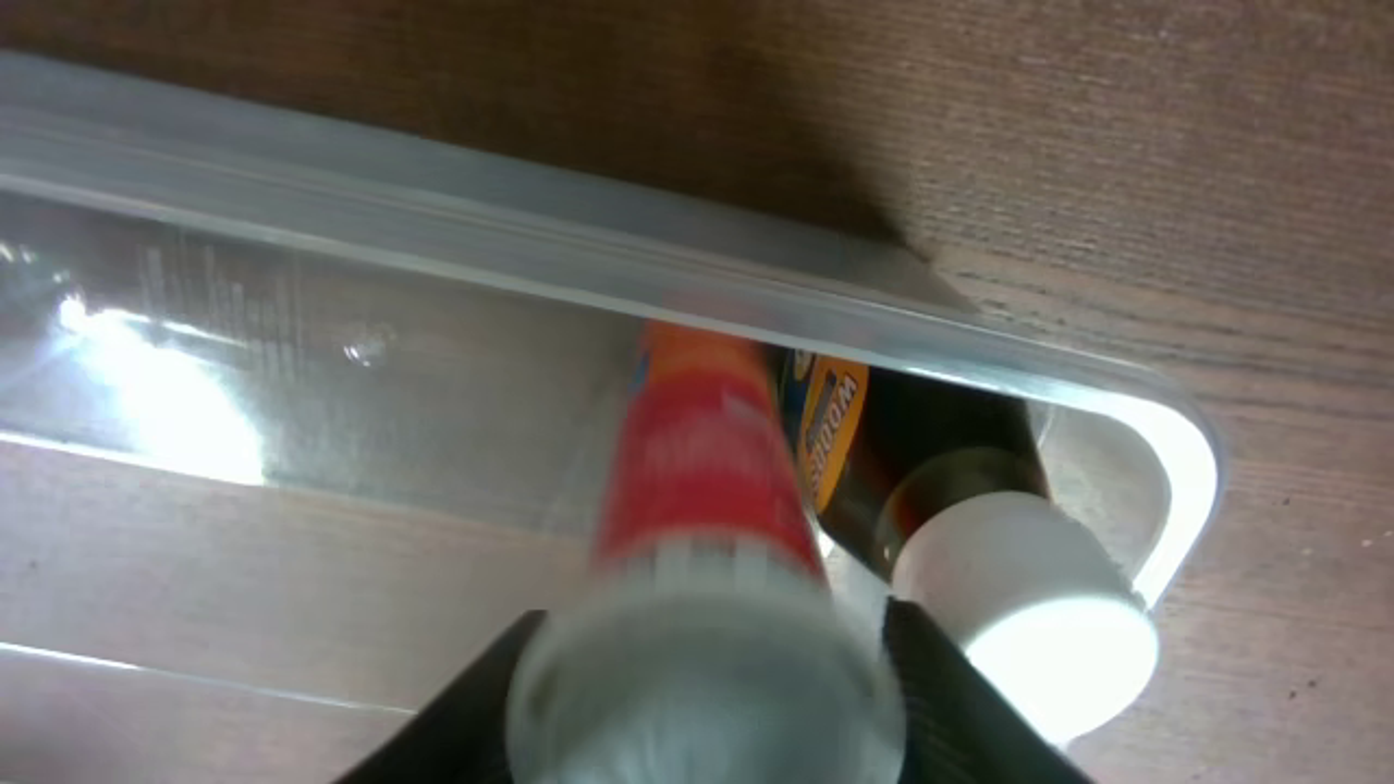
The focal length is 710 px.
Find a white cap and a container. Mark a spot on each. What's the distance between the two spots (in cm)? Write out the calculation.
White cap: pixel (1009, 573), depth ≈ 8.6 cm
Container: pixel (312, 423), depth ≈ 21.2 cm
Difference in the image plane ≈ 15.3 cm
Depth difference = 21.2 - 8.6 = 12.6 cm
Straight-line distance = sqrt(difference in the image plane^2 + depth difference^2) = sqrt(15.3^2 + 12.6^2) = 19.8 cm
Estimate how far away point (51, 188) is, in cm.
8.5
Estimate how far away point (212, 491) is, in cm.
22.4
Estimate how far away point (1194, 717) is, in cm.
25.8
